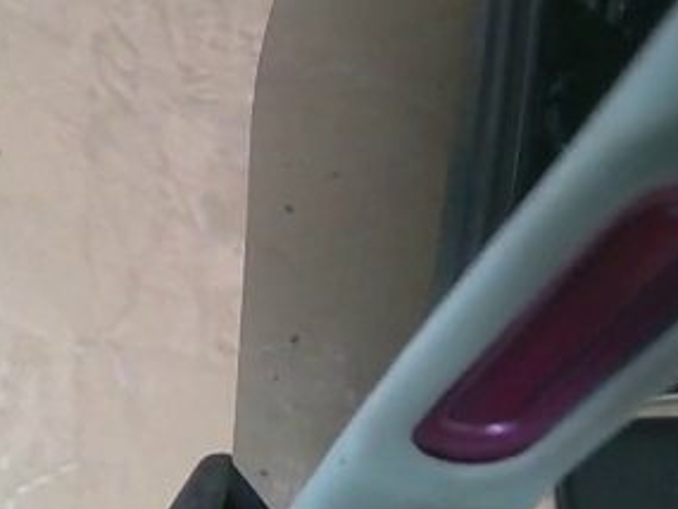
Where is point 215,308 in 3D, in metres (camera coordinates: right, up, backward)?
(-0.050, -0.021, -0.380)

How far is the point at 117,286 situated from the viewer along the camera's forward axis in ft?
1.245

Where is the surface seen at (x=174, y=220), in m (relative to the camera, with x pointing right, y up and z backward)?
(-0.070, 0.015, -0.393)

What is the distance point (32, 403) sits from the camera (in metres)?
0.357

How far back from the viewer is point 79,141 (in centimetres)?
40.5

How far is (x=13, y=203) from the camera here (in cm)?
39.1

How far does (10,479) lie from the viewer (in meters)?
0.345

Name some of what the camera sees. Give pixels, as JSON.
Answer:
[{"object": "purple side button", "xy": [598, 327]}]

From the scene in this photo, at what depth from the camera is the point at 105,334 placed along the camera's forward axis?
14.58 inches

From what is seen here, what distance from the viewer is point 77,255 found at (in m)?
0.383

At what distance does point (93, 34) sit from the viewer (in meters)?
0.429
